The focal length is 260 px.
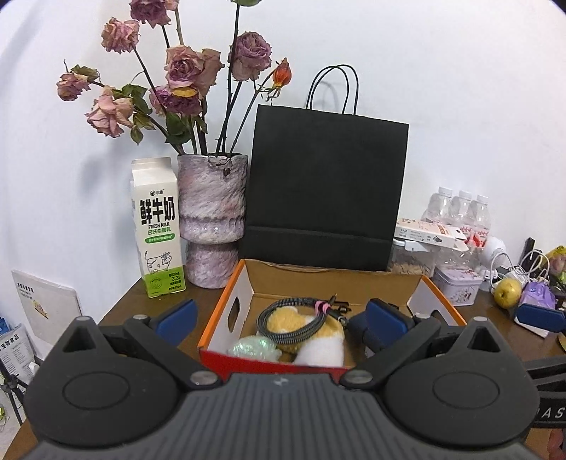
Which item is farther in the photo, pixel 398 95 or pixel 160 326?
pixel 398 95

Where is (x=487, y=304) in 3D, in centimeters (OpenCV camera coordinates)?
(46.8, 15.5, 44.9)

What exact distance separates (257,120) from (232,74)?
94 millimetres

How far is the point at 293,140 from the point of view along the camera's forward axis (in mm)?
397

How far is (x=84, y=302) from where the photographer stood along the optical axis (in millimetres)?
635

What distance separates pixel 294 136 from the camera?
0.396 m

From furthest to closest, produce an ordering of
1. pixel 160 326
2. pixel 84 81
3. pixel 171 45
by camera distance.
pixel 171 45, pixel 84 81, pixel 160 326

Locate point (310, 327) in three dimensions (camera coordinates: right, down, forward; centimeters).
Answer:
(3.3, 10.6, 29.1)

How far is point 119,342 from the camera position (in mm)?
79

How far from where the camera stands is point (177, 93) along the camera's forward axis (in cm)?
27.9

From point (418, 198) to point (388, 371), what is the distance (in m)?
0.553

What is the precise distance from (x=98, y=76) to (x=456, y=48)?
76.3 cm

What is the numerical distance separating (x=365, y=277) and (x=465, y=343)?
37.8 centimetres

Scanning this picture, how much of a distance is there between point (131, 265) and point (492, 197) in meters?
0.940

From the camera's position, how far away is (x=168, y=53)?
0.256 metres

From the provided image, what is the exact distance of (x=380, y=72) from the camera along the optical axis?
1.458ft

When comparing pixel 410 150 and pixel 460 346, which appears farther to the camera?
pixel 410 150

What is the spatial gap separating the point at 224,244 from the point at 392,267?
12.28 inches

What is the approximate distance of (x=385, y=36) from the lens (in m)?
0.414

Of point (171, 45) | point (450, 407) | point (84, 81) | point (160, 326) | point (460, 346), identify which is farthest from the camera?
point (171, 45)

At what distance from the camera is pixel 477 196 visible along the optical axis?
0.514m

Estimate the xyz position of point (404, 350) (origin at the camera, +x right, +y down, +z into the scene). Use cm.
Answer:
(3.9, 3.6, 7.1)

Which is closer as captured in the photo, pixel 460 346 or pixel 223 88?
pixel 460 346
